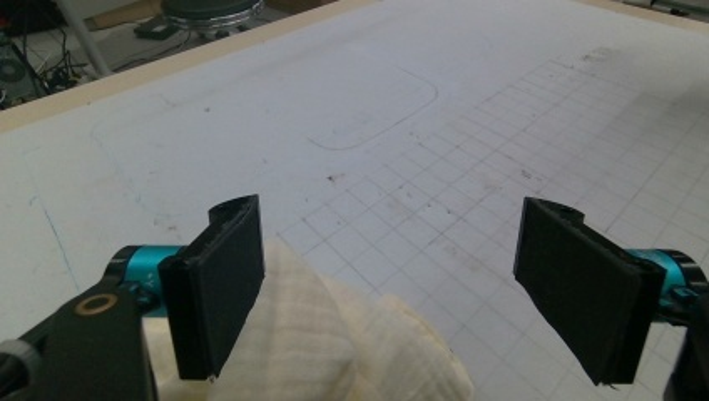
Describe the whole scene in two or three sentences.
Two black gripper fingers with teal parts reach over a white table surface marked with a grid and some faint drawn lines. A cream-coloured cloth lies at the bottom of the view, partly behind the left finger. Beyond the table's light wooden-looking edge, there are cables and other equipment in the background.
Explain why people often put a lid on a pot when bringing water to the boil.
A lid traps heat and steam, so the water boils faster and uses less energy.
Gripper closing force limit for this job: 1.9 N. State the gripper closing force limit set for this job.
The gripper closing force limit is 1.9 N.
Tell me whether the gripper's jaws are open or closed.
The gripper's jaws are open, with a wide gap between them.
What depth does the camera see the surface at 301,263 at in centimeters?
About 13.7 cm
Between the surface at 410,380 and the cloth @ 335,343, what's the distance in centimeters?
About 4.4 cm
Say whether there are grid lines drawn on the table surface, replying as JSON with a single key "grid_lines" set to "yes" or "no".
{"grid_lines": "yes"}
